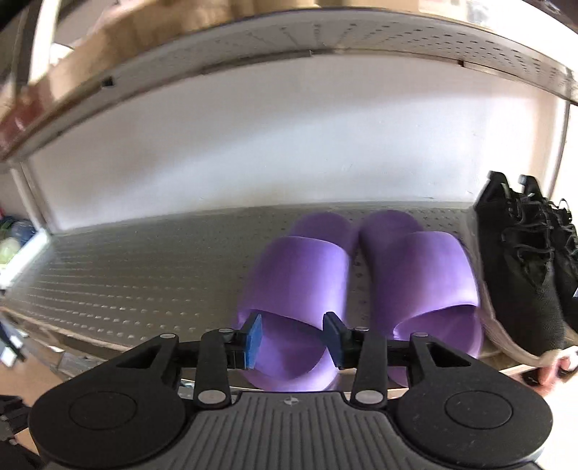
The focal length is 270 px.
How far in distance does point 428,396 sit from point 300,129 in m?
0.381

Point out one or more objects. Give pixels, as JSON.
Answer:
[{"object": "purple slippers", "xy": [300, 289]}]

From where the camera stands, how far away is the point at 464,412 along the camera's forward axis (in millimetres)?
44

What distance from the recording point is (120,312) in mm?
275

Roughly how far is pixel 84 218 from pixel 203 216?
390 mm

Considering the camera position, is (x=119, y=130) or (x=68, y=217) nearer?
(x=119, y=130)

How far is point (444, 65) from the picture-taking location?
26.4 cm

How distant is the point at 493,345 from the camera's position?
0.185 m

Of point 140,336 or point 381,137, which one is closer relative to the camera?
point 140,336

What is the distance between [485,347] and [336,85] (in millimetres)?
362

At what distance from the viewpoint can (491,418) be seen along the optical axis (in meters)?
0.039

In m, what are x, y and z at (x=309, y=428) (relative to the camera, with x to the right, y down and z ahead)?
(0.003, 0.037, 0.046)

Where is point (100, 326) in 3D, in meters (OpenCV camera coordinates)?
(-0.242, 0.097, 0.258)

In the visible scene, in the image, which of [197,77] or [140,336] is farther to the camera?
[197,77]

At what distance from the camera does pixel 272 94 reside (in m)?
0.338

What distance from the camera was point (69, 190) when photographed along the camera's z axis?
479 mm

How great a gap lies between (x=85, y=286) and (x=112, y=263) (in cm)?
6.3

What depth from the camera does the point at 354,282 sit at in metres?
0.274
